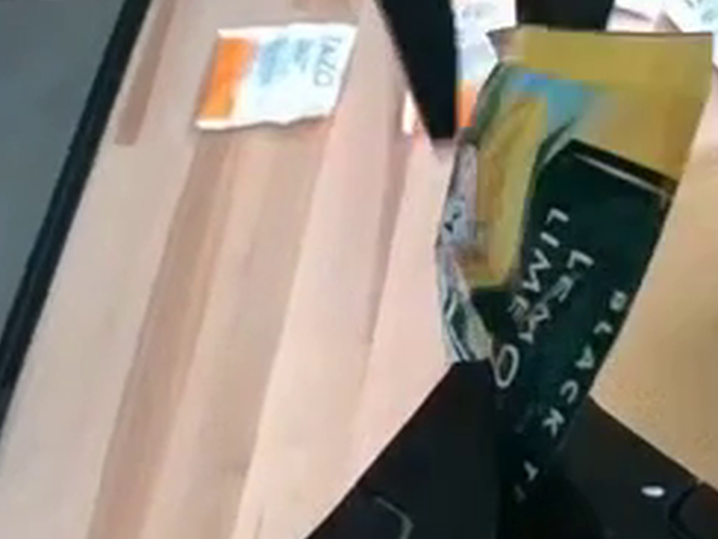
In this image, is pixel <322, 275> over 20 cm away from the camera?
yep

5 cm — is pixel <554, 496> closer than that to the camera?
nope

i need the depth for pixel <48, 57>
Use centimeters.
roughly 189.4 cm

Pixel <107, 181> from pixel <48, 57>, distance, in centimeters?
roughly 148.1 cm

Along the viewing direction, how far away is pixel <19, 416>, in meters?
roughly 0.490 m

